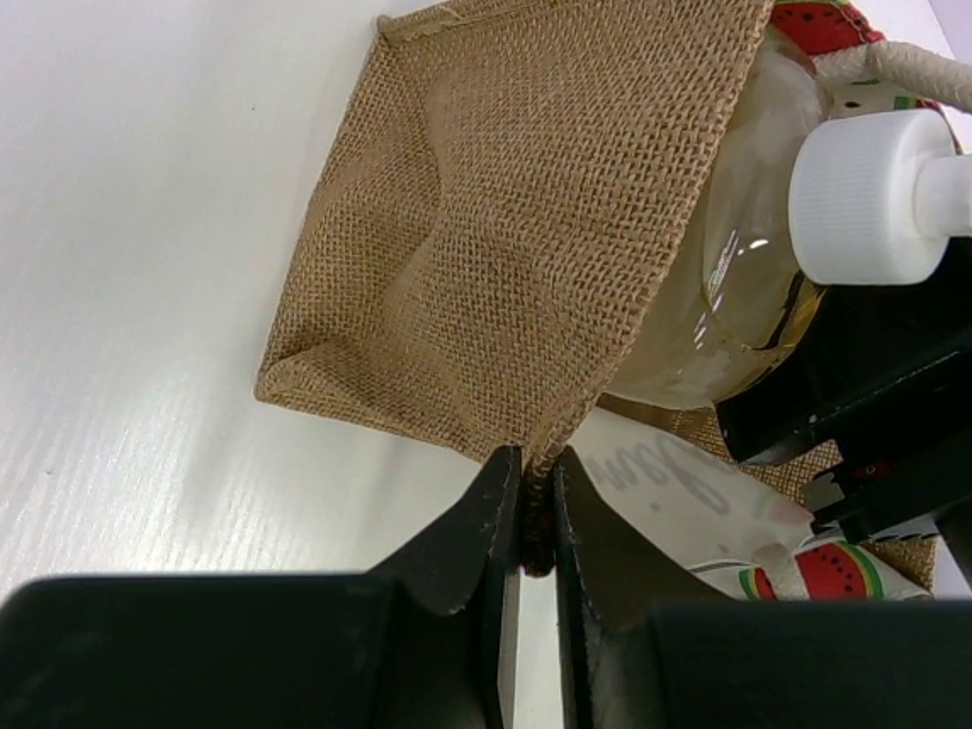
Operator: How far is it, along the gripper's heading, from the fingertips to the bag seen at (520, 226)?
Robot: 36 millimeters
Operator: How far is it, along the gripper's heading, from the fingertips to the amber bottle seen at (775, 259)?
Robot: 19 millimeters
Operator: For alignment with the amber bottle seen at (775, 259), is a left correction of the hand required? Return a boolean.
Robot: false
Operator: How far should you strafe to line up with the bag seen at (520, 226)?
Robot: 3 millimeters to the left
